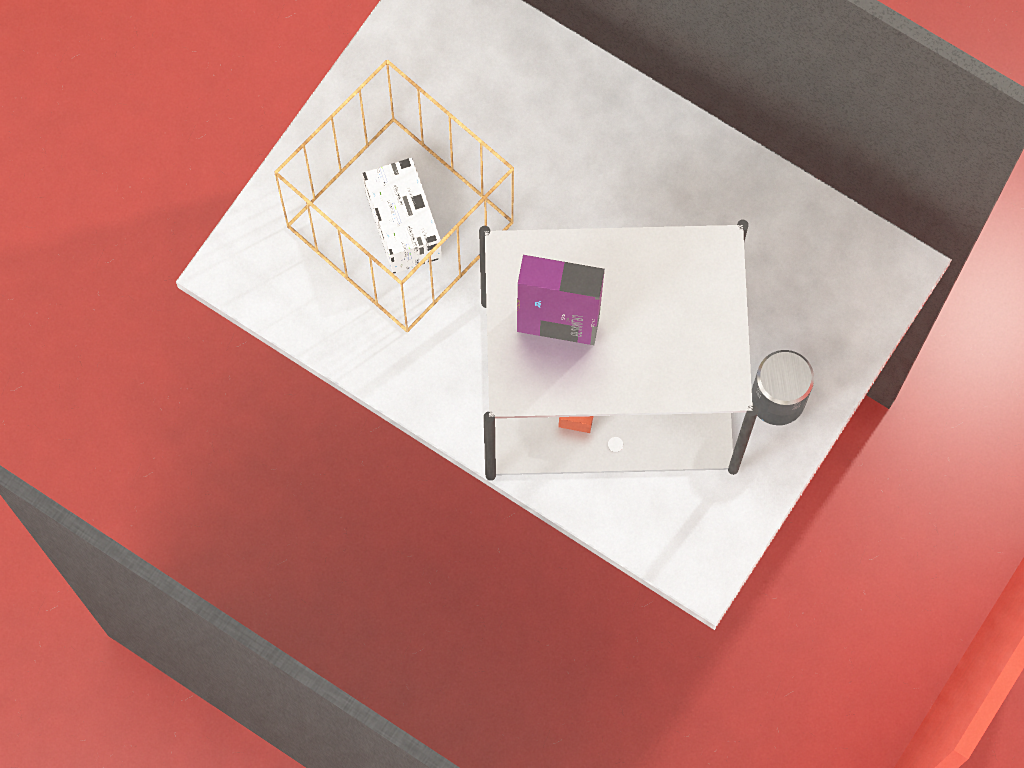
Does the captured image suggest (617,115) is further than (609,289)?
Yes

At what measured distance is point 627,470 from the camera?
11.604ft

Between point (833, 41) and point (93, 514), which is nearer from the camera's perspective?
point (833, 41)

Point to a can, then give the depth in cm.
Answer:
[782, 387], 346.3 cm

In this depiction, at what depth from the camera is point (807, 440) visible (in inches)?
140.05

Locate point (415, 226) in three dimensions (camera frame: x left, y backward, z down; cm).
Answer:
(12.8, -355.4, -20.8)

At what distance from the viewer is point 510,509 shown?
14.758ft

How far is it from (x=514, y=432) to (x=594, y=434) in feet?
0.347

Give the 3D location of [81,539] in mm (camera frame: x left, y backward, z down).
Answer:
(541, -3377, 195)

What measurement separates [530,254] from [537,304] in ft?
0.535

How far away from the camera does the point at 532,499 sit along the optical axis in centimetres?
353.4

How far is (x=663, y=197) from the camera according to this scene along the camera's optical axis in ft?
11.979

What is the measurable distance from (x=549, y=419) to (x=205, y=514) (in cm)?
110.7

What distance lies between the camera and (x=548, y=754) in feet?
14.386

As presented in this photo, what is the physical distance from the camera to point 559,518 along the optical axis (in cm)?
352.7

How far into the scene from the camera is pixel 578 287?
3108mm

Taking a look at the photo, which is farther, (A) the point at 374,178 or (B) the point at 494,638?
(B) the point at 494,638

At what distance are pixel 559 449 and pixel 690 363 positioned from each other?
32.5 cm
